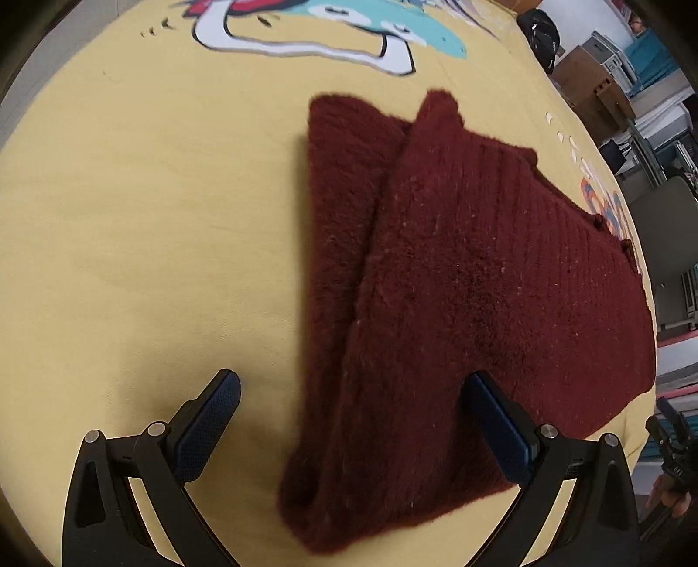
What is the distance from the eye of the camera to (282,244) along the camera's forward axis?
0.121 m

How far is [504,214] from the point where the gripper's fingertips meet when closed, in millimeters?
120

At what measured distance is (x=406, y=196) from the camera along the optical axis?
4.60 inches

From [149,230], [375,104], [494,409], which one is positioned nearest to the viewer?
[494,409]

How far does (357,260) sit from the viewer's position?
4.46 inches

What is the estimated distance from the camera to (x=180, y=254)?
0.345 ft

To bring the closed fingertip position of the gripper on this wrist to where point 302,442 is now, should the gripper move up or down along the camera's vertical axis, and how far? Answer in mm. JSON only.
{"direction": "down", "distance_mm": 26}

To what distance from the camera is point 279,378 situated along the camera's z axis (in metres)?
0.107

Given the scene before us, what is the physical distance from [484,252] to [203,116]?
183mm

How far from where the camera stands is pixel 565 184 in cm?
22.9

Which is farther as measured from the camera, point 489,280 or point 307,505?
point 489,280

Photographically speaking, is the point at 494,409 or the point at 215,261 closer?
the point at 494,409

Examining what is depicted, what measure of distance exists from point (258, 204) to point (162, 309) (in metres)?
0.068

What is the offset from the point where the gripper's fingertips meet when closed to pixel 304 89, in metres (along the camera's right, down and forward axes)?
(-0.032, -0.178, 0.015)

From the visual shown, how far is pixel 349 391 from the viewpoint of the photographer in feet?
0.325

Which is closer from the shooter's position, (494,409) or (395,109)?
(494,409)

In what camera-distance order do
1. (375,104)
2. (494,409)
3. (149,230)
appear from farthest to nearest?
1. (375,104)
2. (149,230)
3. (494,409)

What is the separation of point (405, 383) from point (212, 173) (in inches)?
5.39

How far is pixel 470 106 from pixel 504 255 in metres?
0.184

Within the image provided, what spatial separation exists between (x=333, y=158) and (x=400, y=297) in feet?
0.232

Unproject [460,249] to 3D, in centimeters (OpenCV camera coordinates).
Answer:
(5.2, -2.1, 11.9)

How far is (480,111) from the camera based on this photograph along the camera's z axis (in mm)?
203

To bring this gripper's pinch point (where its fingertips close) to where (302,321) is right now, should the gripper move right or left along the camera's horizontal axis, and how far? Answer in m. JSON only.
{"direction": "left", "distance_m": 0.021}

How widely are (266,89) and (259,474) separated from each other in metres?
0.224

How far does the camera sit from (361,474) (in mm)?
89

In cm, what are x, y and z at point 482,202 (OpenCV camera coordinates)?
(7.3, -5.0, 12.9)

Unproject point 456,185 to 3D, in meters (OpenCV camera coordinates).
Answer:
(0.056, -0.057, 0.127)
